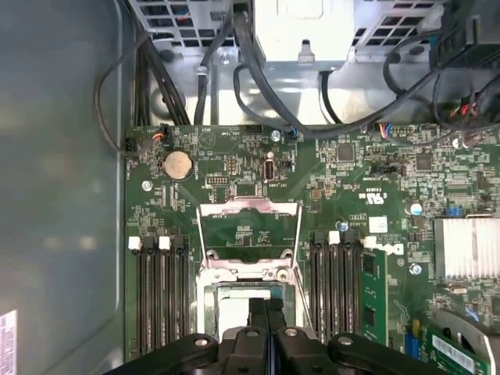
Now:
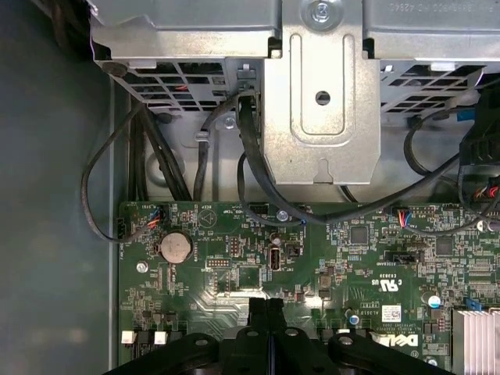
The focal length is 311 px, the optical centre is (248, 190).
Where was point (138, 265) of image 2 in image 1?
[143, 183]
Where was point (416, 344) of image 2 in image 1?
[401, 252]
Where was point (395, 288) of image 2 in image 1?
[381, 201]
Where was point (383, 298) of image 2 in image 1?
[369, 211]
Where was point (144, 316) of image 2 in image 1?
[148, 231]
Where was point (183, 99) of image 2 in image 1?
[184, 28]
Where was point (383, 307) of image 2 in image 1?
[370, 219]
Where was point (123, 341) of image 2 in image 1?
[130, 248]
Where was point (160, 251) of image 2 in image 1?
[164, 168]
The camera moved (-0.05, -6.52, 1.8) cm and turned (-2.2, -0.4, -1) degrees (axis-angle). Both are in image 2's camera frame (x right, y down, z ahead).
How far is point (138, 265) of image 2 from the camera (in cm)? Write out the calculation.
Same point in image 1: (143, 183)
Lens distortion: small
Without the rotation = (143, 183) rotated by (2.2, 0.4, 1) degrees = (145, 169)
Shift in y = 169 - 265 = -96 px
Pixels from centre = 169 - 190 = -21 px
Depth = (focal length · move down - pixels from centre · move ahead) / shift = (311 · (-6.52) - (-21) · 1.8) / (-96) = (-2027.72 - (-37.8)) / (-96) = -1989.92 / (-96) = 20.7 cm
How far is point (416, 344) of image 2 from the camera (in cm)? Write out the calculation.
Same point in image 1: (401, 252)
Lens distortion: small
Without the rotation = (401, 252) rotated by (2.2, 0.4, 1) degrees = (402, 243)
Shift in y = 243 - 344 = -101 px
Pixels from centre = 243 - 190 = 53 px
Depth = (focal length · move down - pixels from centre · move ahead) / shift = (311 · (-6.52) - 53 · 1.8) / (-101) = (-2027.72 - 95.4) / (-101) = -2123.12 / (-101) = 21.0 cm
